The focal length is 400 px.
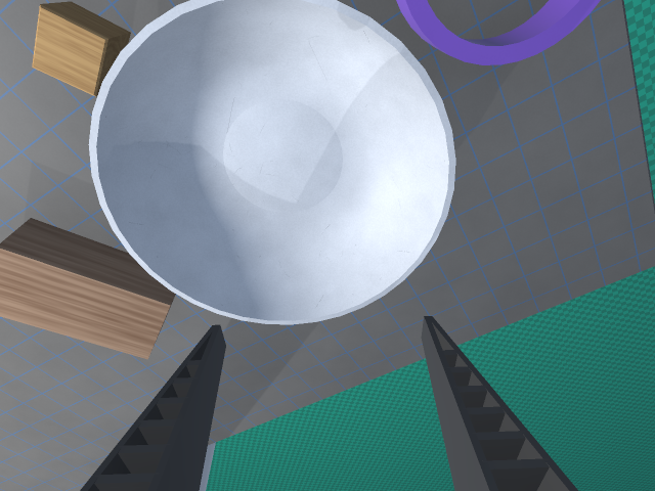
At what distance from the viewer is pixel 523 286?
28.1 centimetres

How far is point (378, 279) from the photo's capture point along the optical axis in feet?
0.727

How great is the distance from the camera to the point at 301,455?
173.4 cm

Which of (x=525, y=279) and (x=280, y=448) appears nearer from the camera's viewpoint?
(x=525, y=279)

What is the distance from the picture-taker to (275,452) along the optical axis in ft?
5.623

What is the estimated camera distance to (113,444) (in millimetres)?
371

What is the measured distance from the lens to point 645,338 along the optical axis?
1.388 metres

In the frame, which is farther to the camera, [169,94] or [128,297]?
[128,297]

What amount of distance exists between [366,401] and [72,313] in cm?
144.5

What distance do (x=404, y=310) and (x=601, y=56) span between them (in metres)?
0.186

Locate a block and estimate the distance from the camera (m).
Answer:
(77,45), 0.166 m

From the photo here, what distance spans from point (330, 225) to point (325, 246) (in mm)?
13

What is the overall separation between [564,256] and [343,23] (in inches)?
8.32

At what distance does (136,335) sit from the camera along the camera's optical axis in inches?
9.89

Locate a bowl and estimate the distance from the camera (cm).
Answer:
(272, 158), 21.9 cm

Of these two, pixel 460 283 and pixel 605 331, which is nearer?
pixel 460 283

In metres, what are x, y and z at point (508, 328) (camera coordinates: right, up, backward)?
(0.607, -0.280, -1.342)

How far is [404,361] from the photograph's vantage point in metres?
0.320

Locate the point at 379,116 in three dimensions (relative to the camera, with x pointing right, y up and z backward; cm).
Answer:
(2.6, 6.4, -19.8)
